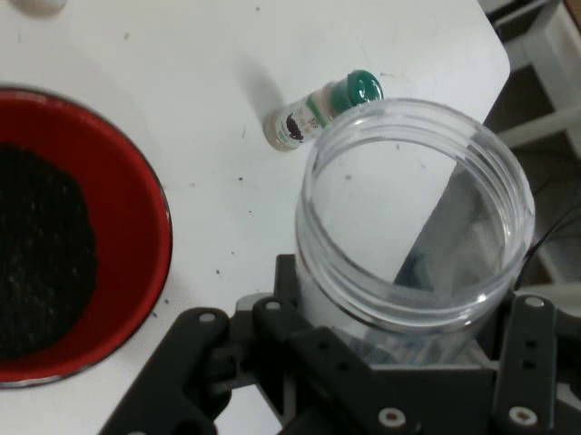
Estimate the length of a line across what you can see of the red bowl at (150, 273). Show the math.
True span ≈ 14.1 cm
Opposite edges: (86, 109), (86, 367)
Span in the image = 367 - 109 = 258 px
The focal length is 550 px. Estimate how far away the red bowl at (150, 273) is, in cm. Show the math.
Depth = focal length × true span / span in the image = 550 × 14.1 / 258 = 30.1 cm
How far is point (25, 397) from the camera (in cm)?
32.1
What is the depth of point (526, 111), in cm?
127.4
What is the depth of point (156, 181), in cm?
32.9
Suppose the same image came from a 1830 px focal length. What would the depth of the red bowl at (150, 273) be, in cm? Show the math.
Depth = focal length × true span / span in the image = 1830 × 14.1 / 258 = 100.0 cm
